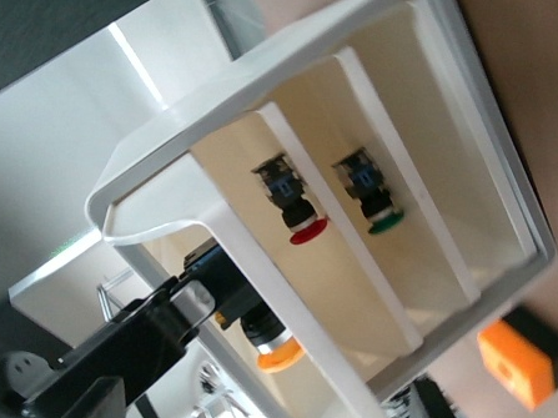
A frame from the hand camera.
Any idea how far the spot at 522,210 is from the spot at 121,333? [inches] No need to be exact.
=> about 13 in
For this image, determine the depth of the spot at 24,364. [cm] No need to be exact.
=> about 34 cm
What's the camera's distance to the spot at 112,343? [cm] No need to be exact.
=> about 32 cm
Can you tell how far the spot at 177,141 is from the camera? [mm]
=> about 306 mm
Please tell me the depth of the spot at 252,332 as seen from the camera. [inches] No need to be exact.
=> about 15 in
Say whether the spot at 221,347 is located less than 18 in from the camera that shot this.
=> yes
